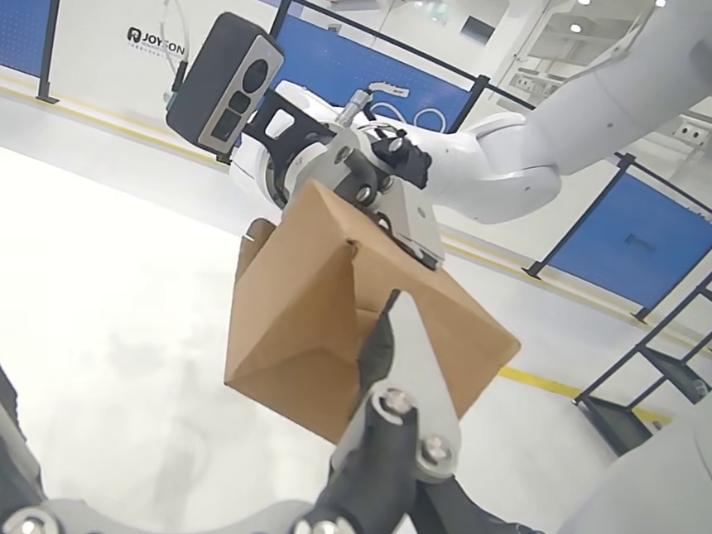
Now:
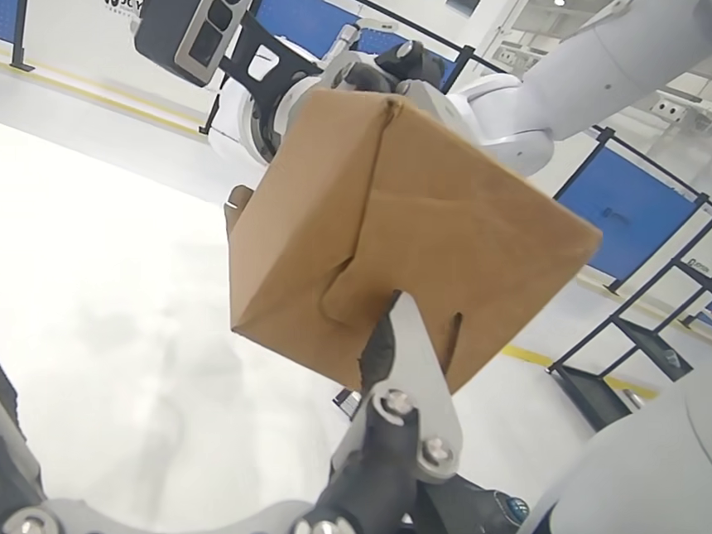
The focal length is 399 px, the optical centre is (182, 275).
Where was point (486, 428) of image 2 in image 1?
[511, 460]
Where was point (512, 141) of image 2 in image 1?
[519, 177]
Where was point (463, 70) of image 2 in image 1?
[477, 100]
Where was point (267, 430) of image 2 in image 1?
[283, 454]
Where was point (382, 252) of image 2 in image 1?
moved
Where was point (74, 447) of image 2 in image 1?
[100, 464]
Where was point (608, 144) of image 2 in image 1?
[629, 170]
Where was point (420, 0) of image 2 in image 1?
[435, 30]
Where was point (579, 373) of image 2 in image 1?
[606, 405]
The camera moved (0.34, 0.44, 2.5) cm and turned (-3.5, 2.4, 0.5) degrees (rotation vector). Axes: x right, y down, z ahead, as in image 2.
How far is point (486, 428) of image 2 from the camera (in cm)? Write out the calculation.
In image 1: (511, 460)
Lens distortion: too large to triangulate
Estimated depth: about 143.6 cm
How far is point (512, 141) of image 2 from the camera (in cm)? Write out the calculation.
In image 1: (519, 177)
Lens distortion: too large to triangulate
Estimated depth: about 39.8 cm
